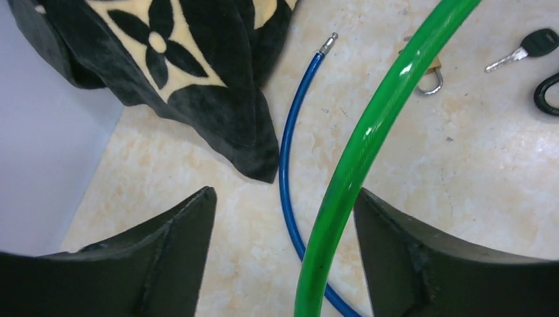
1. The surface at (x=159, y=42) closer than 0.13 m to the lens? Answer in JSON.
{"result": false}
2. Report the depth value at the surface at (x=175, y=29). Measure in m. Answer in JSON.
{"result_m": 0.309}
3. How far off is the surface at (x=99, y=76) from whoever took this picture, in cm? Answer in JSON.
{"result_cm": 40.4}
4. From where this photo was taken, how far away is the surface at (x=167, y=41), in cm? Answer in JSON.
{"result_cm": 31.2}
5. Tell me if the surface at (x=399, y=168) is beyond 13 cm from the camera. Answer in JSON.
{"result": true}
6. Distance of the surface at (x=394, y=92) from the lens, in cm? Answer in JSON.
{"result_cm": 10.3}
